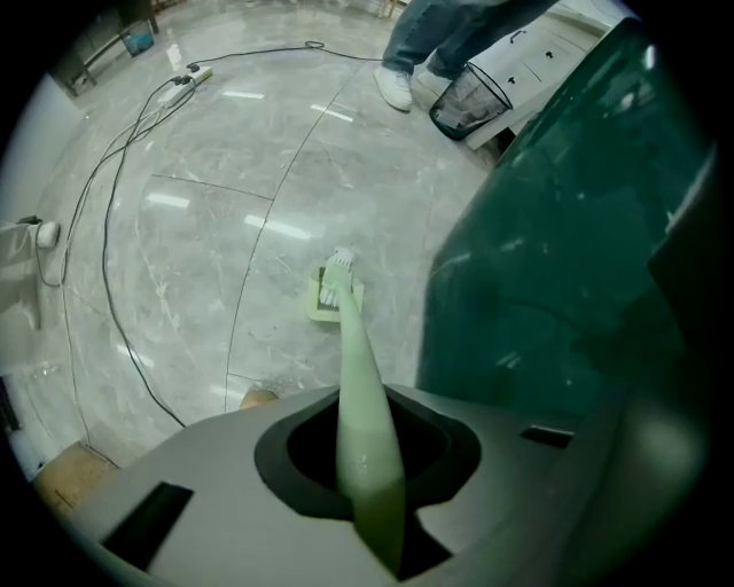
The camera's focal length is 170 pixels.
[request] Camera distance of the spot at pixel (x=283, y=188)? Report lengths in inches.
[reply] 13.5 in
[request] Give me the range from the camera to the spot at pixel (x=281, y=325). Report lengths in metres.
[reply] 0.349 m
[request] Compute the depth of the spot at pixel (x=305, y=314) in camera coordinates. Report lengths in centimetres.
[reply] 36.6 cm
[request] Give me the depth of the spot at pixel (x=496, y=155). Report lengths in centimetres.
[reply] 64.9 cm
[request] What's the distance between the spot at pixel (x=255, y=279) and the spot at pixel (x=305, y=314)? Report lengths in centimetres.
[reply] 13.4 cm
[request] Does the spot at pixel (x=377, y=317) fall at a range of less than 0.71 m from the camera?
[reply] yes
